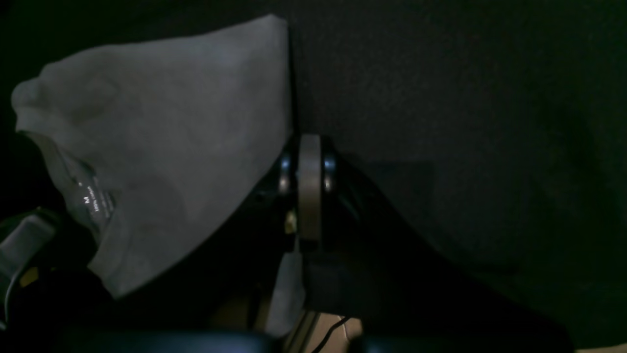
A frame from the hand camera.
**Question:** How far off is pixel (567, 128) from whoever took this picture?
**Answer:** approx. 14.4 centimeters

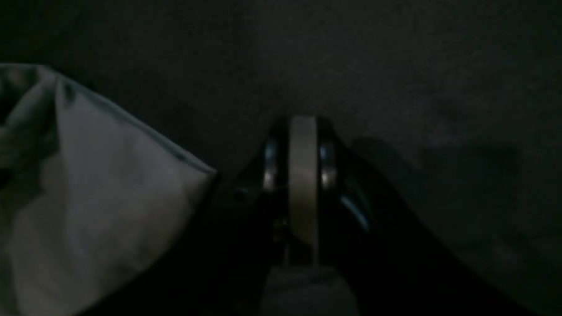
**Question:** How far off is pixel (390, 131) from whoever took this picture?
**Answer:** approx. 17.4 centimeters

